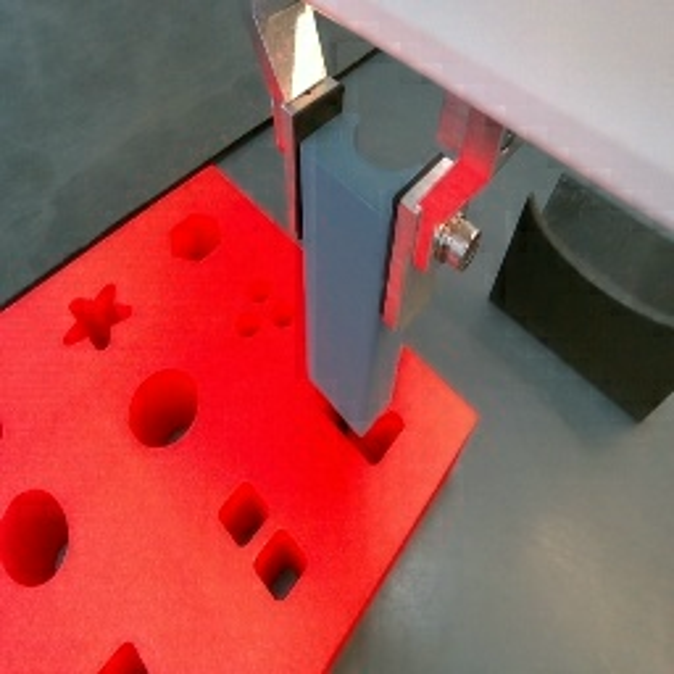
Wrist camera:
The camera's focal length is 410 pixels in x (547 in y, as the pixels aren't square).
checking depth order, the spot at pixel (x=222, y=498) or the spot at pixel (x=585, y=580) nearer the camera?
Should be the spot at pixel (x=222, y=498).

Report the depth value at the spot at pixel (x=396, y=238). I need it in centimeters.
I'd say 11.6 centimetres.

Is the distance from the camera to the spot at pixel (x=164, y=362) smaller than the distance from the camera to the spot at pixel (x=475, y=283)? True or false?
True

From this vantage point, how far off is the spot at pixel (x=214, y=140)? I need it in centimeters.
That's 37.5 centimetres.

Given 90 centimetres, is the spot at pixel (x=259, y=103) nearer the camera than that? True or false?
True

